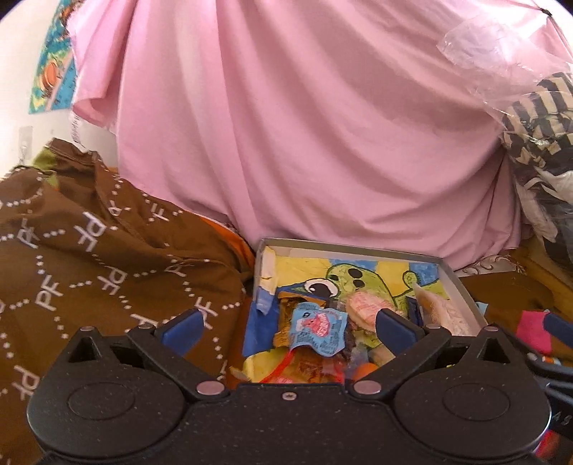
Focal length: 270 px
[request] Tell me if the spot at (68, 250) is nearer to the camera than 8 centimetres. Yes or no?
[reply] no
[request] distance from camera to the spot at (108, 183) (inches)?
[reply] 10.3 inches
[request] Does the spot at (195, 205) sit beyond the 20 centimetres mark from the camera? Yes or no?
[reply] yes
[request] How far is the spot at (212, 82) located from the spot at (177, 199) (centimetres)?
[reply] 19.0 centimetres
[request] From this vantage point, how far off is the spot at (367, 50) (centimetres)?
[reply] 34.5 centimetres
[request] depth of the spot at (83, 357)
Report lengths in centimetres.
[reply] 7.0 centimetres
